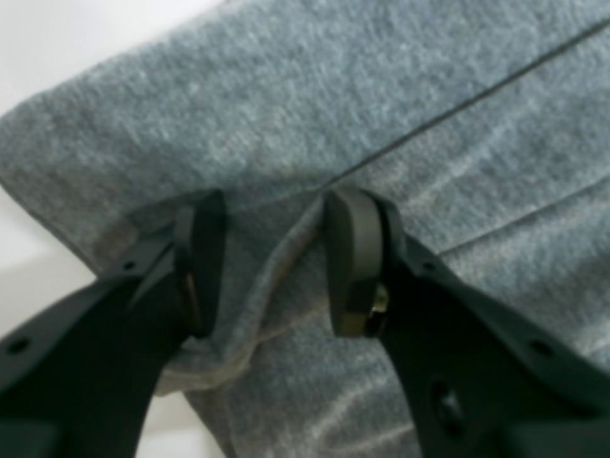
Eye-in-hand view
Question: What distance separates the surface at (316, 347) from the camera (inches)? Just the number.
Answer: 4.8

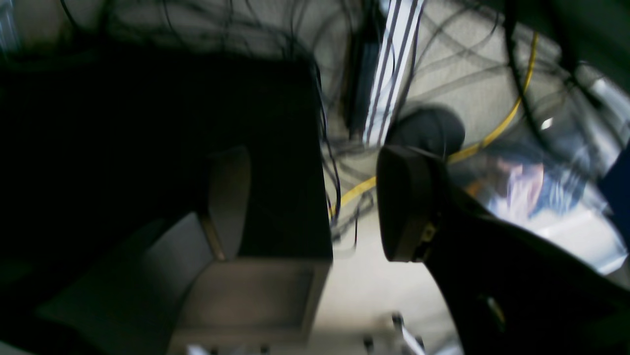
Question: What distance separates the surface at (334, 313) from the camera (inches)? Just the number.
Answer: 55.9

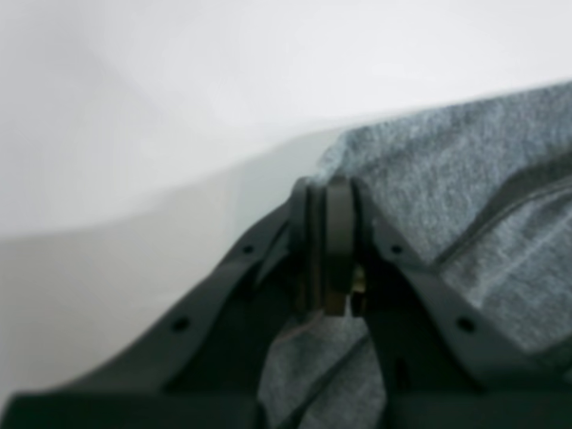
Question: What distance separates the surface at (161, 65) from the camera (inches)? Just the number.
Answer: 4.6

